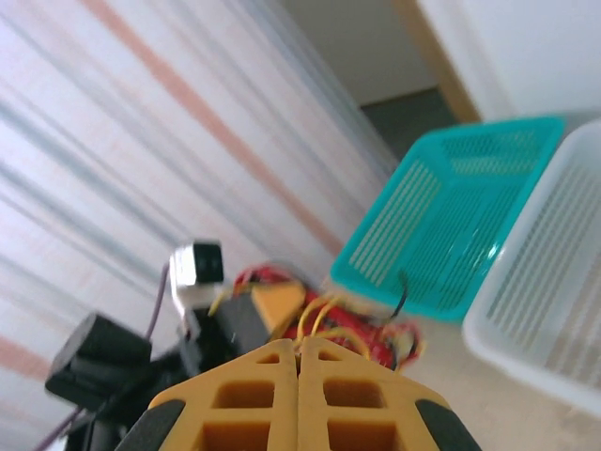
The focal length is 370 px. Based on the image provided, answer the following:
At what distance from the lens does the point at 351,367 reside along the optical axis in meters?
0.075

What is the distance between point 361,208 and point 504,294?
1.742 ft

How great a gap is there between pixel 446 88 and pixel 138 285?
70.8 cm

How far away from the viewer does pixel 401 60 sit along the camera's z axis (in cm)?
271.9

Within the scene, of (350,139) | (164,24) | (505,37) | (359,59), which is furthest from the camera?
(359,59)

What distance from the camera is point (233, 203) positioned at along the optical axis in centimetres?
76.2

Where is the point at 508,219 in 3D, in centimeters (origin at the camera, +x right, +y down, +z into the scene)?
(26.3, -0.5, 46.0)

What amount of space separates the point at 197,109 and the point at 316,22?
8.477ft

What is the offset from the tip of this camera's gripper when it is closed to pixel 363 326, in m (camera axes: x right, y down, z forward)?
(0.046, 0.039, 0.169)

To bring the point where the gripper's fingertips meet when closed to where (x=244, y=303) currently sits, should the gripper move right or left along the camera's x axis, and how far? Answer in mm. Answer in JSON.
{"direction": "left", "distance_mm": 43}

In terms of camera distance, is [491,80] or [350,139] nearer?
[491,80]

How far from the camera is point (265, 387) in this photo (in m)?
0.072

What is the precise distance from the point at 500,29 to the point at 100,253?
0.764 metres

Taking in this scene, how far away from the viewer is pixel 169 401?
0.064 meters

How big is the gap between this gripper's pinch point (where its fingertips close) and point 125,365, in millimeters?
285

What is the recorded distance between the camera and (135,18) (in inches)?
25.04

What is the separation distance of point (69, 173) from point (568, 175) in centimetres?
74.4

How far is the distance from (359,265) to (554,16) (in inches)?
18.35

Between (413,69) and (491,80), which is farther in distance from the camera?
(413,69)

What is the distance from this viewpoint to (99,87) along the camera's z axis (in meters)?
0.620

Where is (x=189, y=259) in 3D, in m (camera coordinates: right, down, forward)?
(-0.097, 0.033, 0.331)

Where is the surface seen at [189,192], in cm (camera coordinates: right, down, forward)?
(-21.1, -6.0, 71.5)

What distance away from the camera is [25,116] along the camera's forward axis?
0.575 m

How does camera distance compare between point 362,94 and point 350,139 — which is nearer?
point 350,139

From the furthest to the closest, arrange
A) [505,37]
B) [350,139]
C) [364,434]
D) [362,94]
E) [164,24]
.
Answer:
[362,94] > [350,139] > [164,24] > [505,37] > [364,434]

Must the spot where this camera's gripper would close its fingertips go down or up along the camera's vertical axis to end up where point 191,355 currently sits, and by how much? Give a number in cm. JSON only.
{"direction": "down", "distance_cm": 6.9}

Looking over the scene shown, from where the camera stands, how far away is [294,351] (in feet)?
0.274
